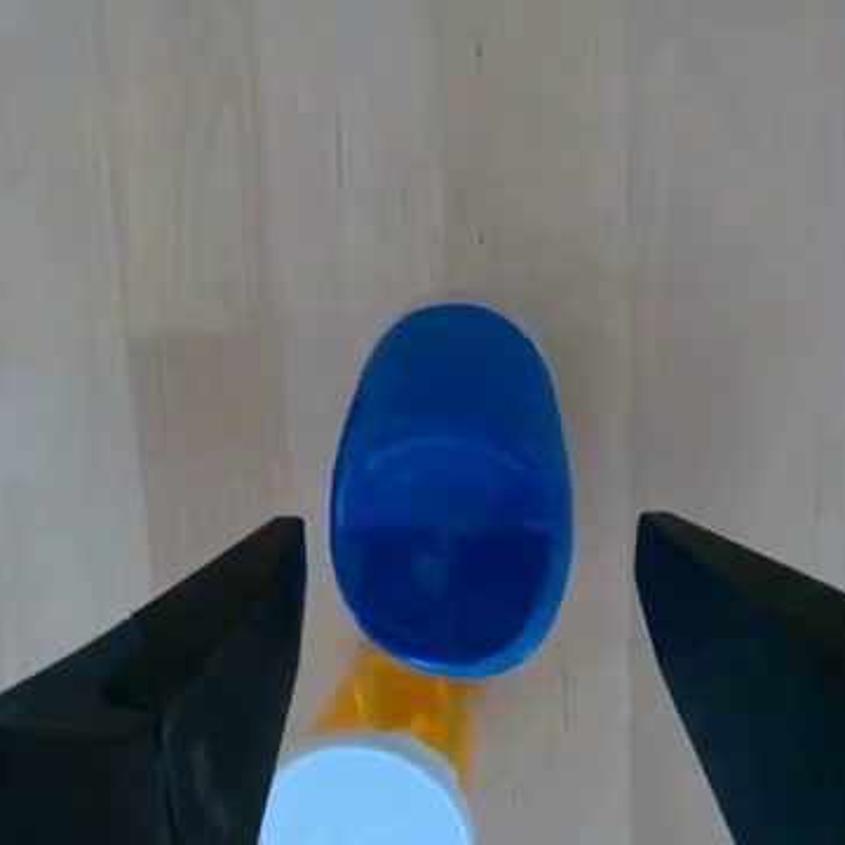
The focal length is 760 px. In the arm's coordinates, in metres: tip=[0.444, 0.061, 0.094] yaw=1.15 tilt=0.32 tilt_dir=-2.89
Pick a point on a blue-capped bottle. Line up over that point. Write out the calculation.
Blue-capped bottle: pixel (451, 487)
Spot straight below the gripper: (476, 548)
Offset right in the picture ≈ -0.003 m
Offset up in the picture ≈ 0.010 m
Picture right, in the arm's axes = (cos(yaw), sin(yaw)) = (cos(1.15), sin(1.15)) = (0.408, 0.913)
Picture up, in the arm's axes = (-sin(yaw), cos(yaw)) = (-0.913, 0.408)
Move = offset right * picture right + offset up * picture up = -0.003 * (0.408, 0.913) + 0.010 * (-0.913, 0.408) = (-0.010, 0.001) m
Target = tip + move = (0.444, 0.061) + (-0.010, 0.001) = (0.434, 0.062) m
Length of the move = sqrt((-0.010)^2 + 0.001^2) = 0.010 m
Lined up before moving (within 0.02 m)? 0.010 < 0.02, so yes
